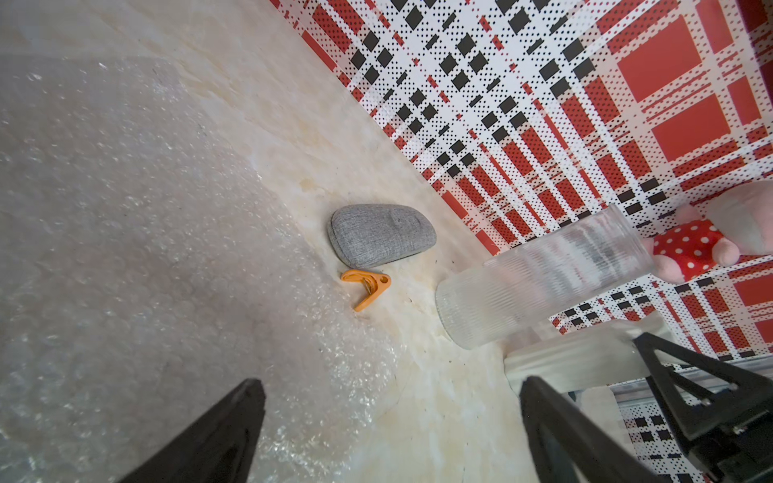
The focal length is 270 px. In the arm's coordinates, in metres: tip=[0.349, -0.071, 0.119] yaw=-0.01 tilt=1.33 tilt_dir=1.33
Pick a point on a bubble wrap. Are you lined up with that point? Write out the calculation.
Bubble wrap: pixel (167, 290)
Going straight down, the gripper lands at: (260, 439)
Gap right in the picture ≈ -0.075 m
Gap up in the picture ≈ 0.056 m
Picture right, in the arm's axes = (cos(yaw), sin(yaw)) = (cos(-0.01), sin(-0.01)) = (1.000, -0.010)
Picture up, in the arm's axes = (-sin(yaw), cos(yaw)) = (0.010, 1.000)
Move = gap right × picture right + gap up × picture up = -0.075 × (1.000, -0.010) + 0.056 × (0.010, 1.000) = (-0.074, 0.057) m
Goal = tip + move = (0.349, -0.071) + (-0.074, 0.057) = (0.275, -0.014) m
Length of the move = √((-0.074)² + 0.057²) = 0.093 m
Lined up (within 0.02 m)? 0.093 ≥ 0.02, so no
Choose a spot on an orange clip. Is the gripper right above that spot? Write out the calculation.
Orange clip: pixel (377, 282)
Going straight down, the gripper lands at: (260, 439)
Gap right in the picture ≈ 0.066 m
Gap up in the picture ≈ 0.122 m
Picture right, in the arm's axes = (cos(yaw), sin(yaw)) = (cos(-0.01), sin(-0.01)) = (1.000, -0.010)
Picture up, in the arm's axes = (-sin(yaw), cos(yaw)) = (0.010, 1.000)
Move = gap right × picture right + gap up × picture up = 0.066 × (1.000, -0.010) + 0.122 × (0.010, 1.000) = (0.067, 0.121) m
Goal = tip + move = (0.349, -0.071) + (0.067, 0.121) = (0.416, 0.050) m
Length of the move = √(0.067² + 0.121²) = 0.138 m
Lined up (within 0.02 m)? 0.138 ≥ 0.02, so no
